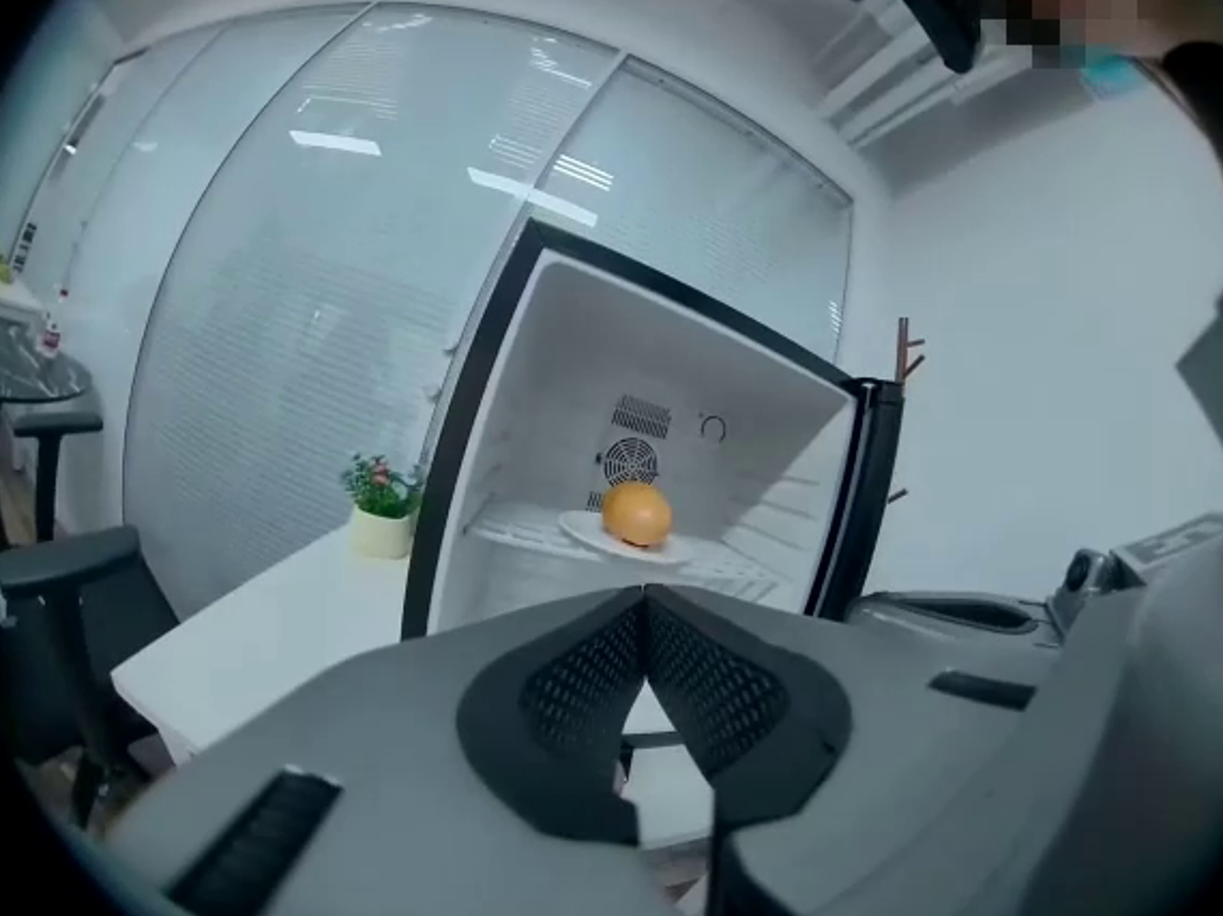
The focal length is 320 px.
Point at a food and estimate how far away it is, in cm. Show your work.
Position in the image: (638, 513)
Opposite edges: (604, 508), (670, 519)
Span in the image = √((670 - 604)² + (519 - 508)²) = 67 px
Actual span ≈ 6.9 cm
Depth = focal length × actual span / span in the image = 320 × 6.9 / 67 = 33.0 cm
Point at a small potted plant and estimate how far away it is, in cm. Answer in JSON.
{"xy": [385, 494], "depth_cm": 48.2}
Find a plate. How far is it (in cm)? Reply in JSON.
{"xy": [670, 556], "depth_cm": 32.6}
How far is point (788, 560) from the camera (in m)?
0.357
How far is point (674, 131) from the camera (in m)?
0.840
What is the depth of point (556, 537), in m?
0.295
